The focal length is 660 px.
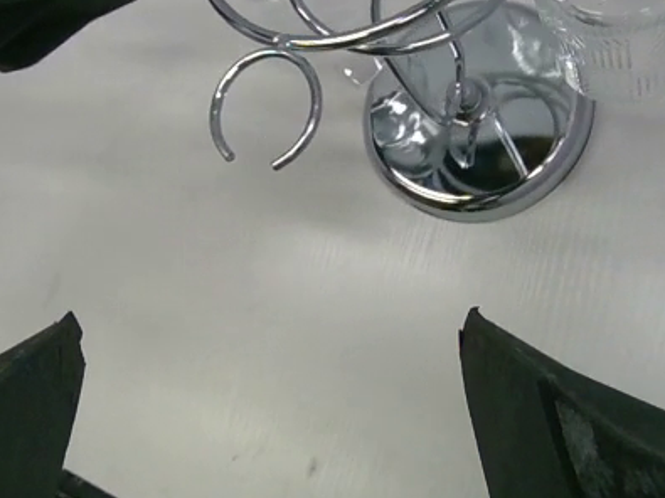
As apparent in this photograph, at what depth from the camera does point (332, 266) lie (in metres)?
0.470

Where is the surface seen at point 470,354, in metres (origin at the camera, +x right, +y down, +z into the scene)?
(0.030, 0.023, 0.144)

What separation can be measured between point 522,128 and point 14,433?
1.206 ft

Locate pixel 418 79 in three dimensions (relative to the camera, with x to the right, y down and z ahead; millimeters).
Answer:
(57, -112, 442)

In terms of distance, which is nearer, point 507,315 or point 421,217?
point 507,315

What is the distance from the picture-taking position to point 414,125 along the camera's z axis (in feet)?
1.452

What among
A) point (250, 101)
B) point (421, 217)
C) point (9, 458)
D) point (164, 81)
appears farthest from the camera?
point (164, 81)

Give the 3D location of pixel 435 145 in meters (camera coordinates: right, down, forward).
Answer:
(0.066, -0.067, 0.433)

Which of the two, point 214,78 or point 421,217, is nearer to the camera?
point 421,217

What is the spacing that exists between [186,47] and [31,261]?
238 mm

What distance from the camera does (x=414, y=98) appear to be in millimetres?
433

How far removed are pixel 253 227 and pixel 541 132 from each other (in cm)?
21.5

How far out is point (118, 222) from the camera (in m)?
0.553

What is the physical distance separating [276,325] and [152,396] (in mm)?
122

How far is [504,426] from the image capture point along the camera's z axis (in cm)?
12.0

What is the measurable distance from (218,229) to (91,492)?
0.236 metres

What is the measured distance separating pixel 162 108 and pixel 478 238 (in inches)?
11.37

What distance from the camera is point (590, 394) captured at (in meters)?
0.100

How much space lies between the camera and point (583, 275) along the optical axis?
405 millimetres

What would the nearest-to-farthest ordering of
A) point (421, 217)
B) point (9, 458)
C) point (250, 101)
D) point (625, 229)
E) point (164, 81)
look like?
1. point (9, 458)
2. point (625, 229)
3. point (421, 217)
4. point (250, 101)
5. point (164, 81)

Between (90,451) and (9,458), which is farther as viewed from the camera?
(90,451)

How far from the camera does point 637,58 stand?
0.252m

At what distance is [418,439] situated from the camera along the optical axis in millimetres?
428
